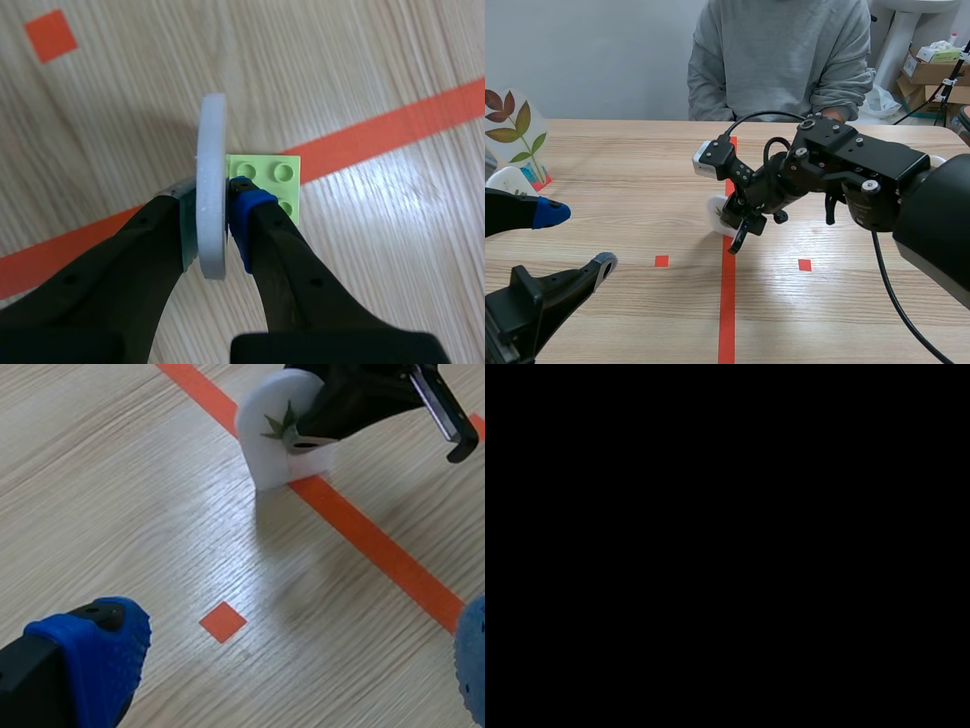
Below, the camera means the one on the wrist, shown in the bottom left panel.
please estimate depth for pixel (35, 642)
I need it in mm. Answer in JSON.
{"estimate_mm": 96}
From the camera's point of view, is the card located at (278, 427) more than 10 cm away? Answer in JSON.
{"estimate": true}
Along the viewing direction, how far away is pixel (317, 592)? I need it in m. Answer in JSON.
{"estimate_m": 0.322}
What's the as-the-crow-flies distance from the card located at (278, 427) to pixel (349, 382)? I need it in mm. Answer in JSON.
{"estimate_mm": 62}
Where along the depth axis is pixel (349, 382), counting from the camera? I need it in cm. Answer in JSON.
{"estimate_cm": 25.9}
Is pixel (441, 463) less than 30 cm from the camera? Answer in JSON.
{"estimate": false}
